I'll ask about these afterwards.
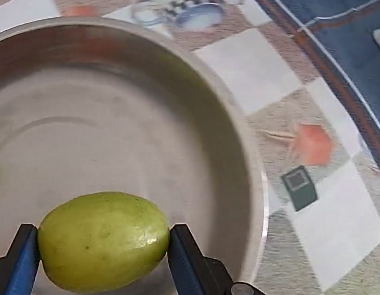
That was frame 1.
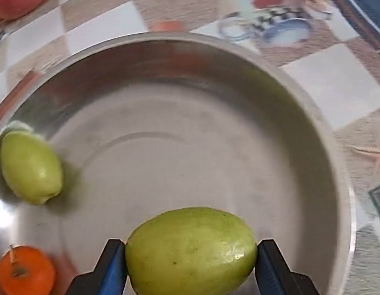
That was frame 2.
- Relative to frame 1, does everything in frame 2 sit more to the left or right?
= right
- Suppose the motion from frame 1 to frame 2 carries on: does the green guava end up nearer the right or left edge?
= right
